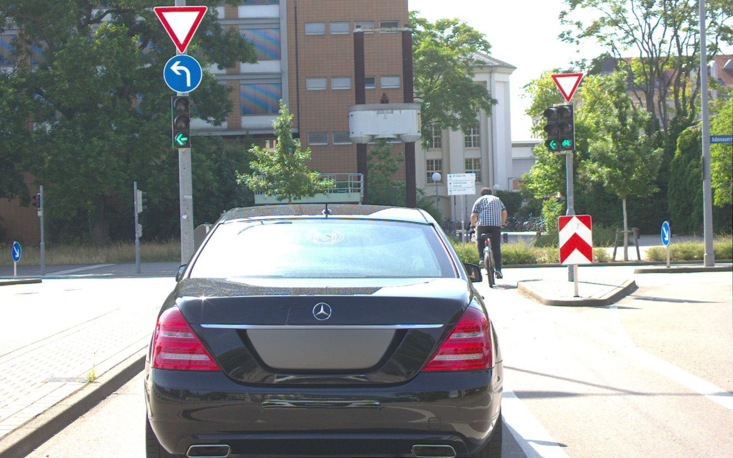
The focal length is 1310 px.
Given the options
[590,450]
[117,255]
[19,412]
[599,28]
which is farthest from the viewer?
[599,28]

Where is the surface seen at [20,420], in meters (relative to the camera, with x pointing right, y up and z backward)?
(-2.26, -1.29, -8.61)

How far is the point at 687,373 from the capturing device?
39.8 feet

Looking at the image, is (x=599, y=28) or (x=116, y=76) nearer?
(x=116, y=76)

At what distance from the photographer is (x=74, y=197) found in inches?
2305

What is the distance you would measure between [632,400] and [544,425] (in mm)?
1443

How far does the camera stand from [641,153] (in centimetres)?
4513

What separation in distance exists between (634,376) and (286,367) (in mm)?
6557

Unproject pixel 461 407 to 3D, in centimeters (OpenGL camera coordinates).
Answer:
(44, -83, -595)

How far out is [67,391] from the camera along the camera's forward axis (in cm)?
995

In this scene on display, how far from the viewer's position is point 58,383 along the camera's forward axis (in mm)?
10456

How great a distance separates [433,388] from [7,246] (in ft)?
214

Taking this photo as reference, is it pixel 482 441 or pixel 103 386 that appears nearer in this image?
pixel 482 441

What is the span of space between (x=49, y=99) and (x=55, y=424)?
51.6 meters

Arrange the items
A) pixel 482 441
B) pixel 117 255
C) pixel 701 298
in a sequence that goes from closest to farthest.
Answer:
pixel 482 441 → pixel 701 298 → pixel 117 255

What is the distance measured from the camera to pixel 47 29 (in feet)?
233

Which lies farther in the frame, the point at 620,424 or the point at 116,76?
the point at 116,76

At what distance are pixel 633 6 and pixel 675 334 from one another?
63.4m

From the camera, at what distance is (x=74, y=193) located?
192 ft

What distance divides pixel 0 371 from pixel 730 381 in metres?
6.36

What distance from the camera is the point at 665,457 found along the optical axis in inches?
316

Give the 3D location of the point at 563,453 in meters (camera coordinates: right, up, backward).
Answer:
(1.23, -1.41, -8.09)

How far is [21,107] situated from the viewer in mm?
56202
